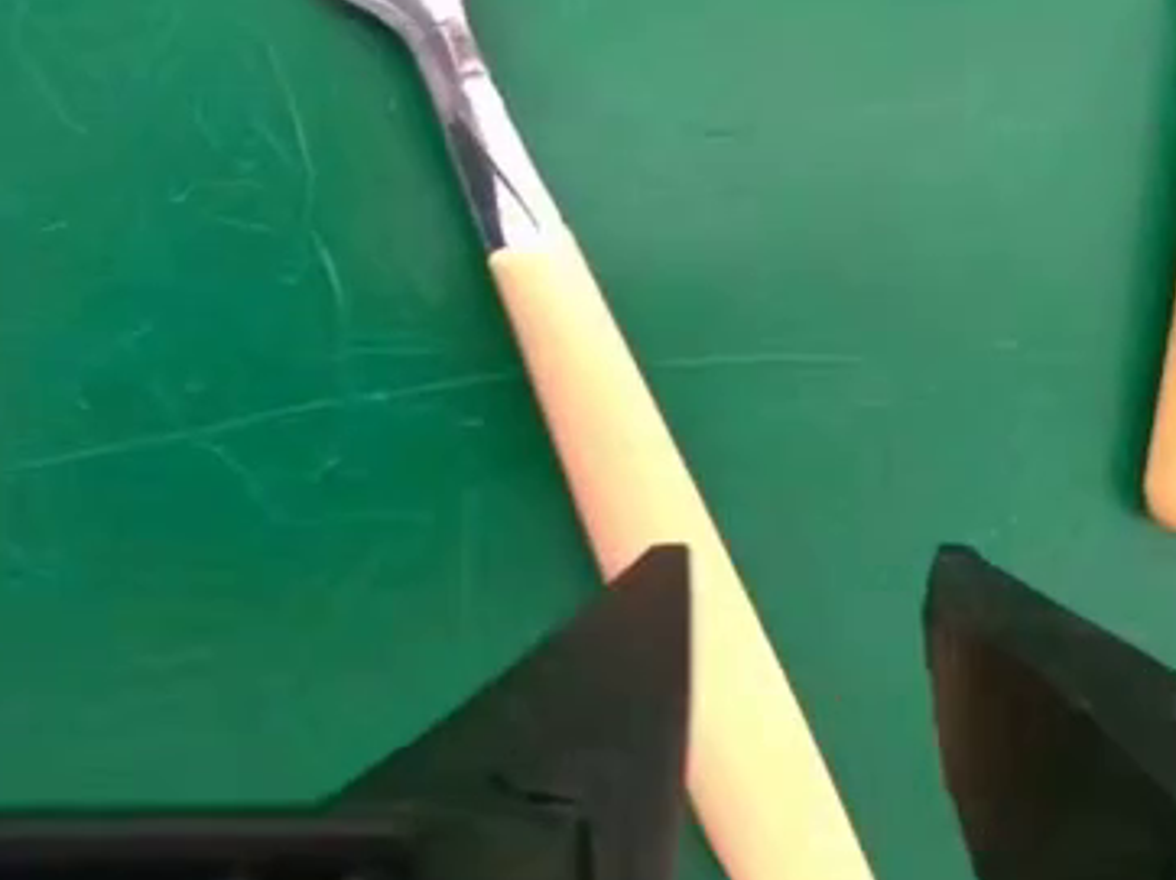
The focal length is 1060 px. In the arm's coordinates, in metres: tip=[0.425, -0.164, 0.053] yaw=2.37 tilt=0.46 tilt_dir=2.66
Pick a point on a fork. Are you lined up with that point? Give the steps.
Fork: at (612, 465)
Where the gripper would land: (679, 500)
Error right in the picture ≈ -0.016 m
Error up in the picture ≈ 0.011 m
Picture right, in the arm's axes = (cos(yaw), sin(yaw)) = (cos(2.37), sin(2.37)) = (-0.717, 0.697)
Picture up, in the arm's axes = (-sin(yaw), cos(yaw)) = (-0.697, -0.717)
Move = error right × picture right + error up × picture up = -0.016 × (-0.717, 0.697) + 0.011 × (-0.697, -0.717) = (0.004, -0.019) m
New position = tip + move = (0.425, -0.164) + (0.004, -0.019) = (0.429, -0.183) m
Length of the move = √(0.004² + (-0.019)²) = 0.019 m
Lined up (within 0.02 m)? 0.019 < 0.02, so yes
